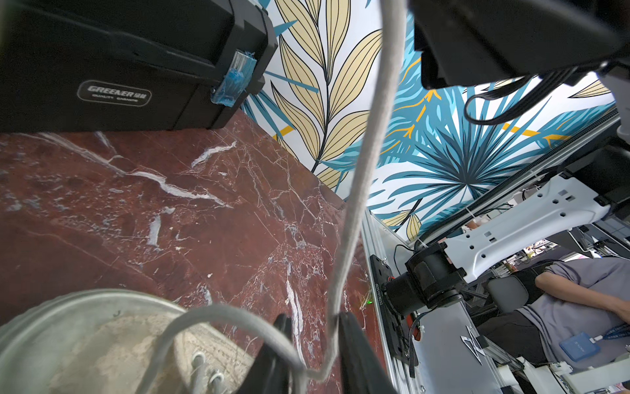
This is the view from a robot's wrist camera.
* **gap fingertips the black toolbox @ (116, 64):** 0.25 metres
